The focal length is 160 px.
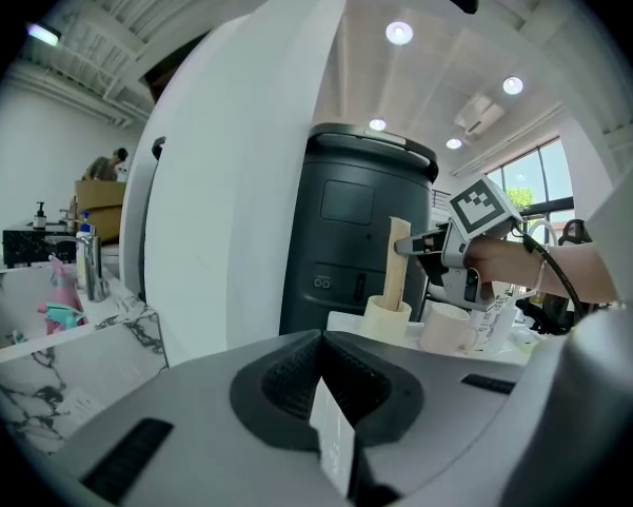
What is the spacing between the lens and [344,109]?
4.255 metres

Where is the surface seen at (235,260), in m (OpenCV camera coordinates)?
(-0.109, 0.010, 0.201)

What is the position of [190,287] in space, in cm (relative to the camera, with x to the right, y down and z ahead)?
(-18.3, 4.9, 19.4)

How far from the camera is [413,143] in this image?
38.3 centimetres

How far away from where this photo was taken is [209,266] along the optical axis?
18.7cm

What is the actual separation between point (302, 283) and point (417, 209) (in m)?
0.444

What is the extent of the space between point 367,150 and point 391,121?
6161mm

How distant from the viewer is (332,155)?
45.4cm

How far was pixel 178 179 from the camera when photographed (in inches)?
7.62

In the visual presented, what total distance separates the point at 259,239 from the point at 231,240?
0.073m

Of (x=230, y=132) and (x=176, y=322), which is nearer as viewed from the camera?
(x=230, y=132)

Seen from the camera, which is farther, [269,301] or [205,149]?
[269,301]

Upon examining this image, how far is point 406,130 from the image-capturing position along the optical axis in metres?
4.306

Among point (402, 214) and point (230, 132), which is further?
point (402, 214)

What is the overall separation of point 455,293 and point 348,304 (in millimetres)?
326

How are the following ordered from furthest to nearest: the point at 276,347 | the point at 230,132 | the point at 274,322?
1. the point at 274,322
2. the point at 230,132
3. the point at 276,347

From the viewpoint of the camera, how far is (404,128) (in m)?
4.244

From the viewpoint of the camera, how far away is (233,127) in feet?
0.595

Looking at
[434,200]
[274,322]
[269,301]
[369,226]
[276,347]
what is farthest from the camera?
[434,200]

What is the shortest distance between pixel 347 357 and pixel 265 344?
0.152 feet

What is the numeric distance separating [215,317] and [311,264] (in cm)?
31.5

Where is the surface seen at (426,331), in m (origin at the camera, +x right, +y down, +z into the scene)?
(0.222, 0.159, 0.266)

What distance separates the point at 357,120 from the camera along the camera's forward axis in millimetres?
4438
